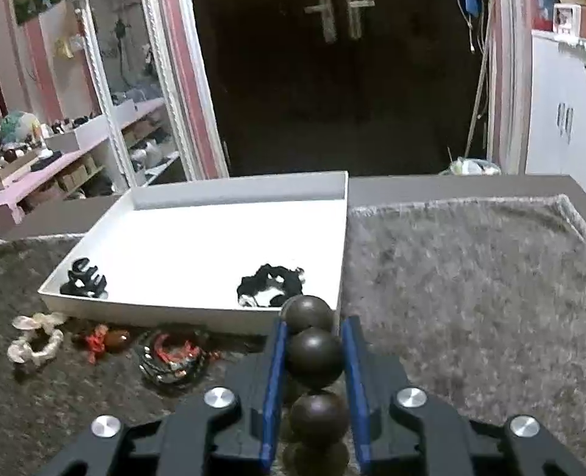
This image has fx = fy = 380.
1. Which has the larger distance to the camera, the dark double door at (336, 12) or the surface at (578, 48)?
The dark double door at (336, 12) is the farther one.
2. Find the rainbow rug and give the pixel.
I can't answer that: there isn't a rainbow rug in the photo.
